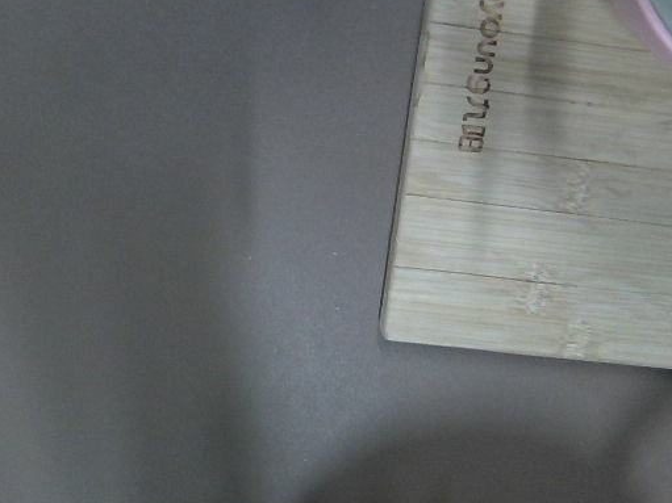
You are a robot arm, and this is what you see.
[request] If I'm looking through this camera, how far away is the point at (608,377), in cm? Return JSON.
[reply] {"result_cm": 29.1}
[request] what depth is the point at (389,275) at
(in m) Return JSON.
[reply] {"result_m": 0.260}
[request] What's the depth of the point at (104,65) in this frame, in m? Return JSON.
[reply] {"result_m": 0.251}
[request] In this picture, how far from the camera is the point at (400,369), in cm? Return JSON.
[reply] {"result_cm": 28.6}
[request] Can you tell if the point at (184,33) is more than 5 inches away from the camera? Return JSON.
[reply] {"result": true}
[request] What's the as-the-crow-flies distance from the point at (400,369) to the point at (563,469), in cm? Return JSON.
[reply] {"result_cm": 9.8}
